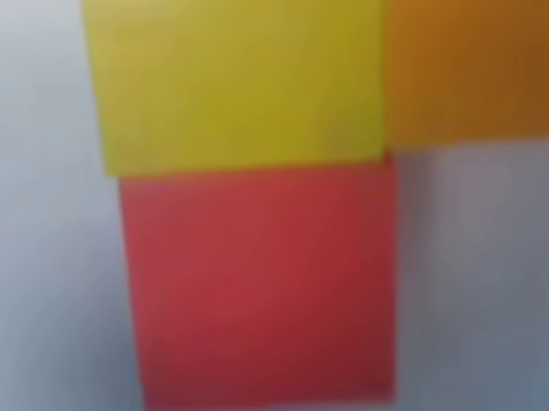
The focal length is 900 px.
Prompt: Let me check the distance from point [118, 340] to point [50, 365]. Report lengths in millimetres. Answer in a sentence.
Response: The Euclidean distance from point [118, 340] to point [50, 365] measures 15 millimetres.

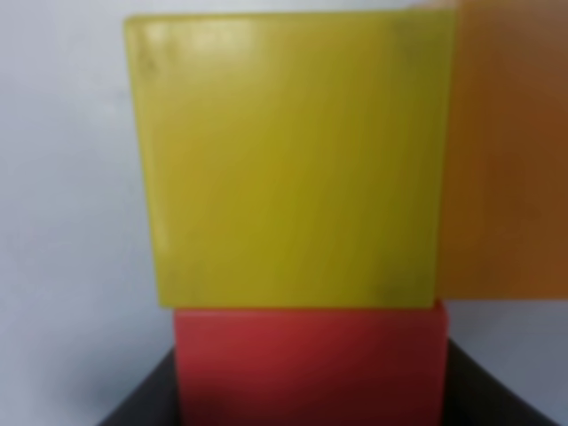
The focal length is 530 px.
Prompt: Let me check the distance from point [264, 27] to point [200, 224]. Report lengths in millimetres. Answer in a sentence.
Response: The Euclidean distance from point [264, 27] to point [200, 224] measures 30 millimetres.

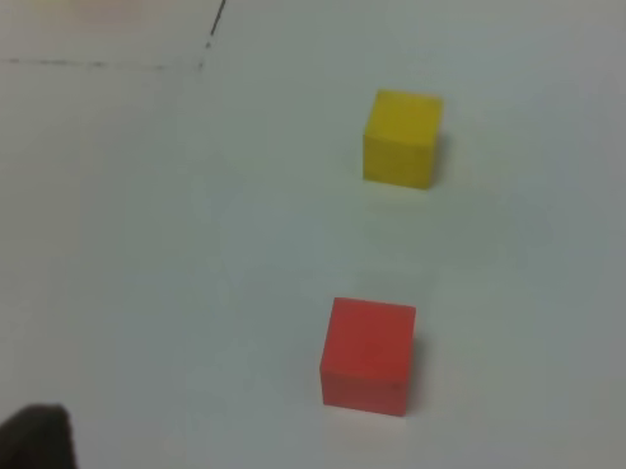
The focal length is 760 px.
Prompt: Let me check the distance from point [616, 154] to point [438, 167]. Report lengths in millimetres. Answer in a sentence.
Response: The Euclidean distance from point [616, 154] to point [438, 167] measures 110 millimetres.

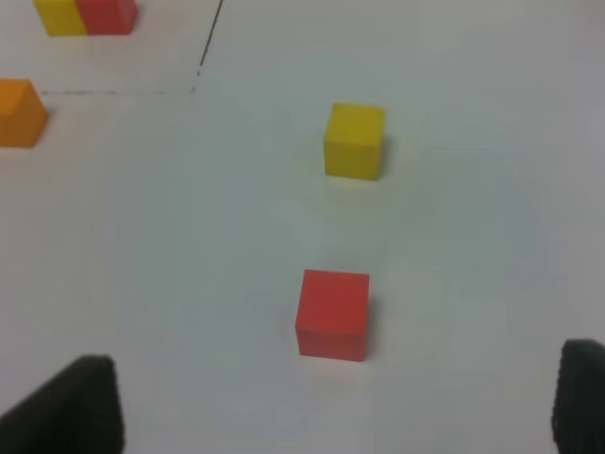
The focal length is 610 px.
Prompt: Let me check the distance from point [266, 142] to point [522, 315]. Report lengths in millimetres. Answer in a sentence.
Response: The Euclidean distance from point [266, 142] to point [522, 315] measures 238 millimetres.

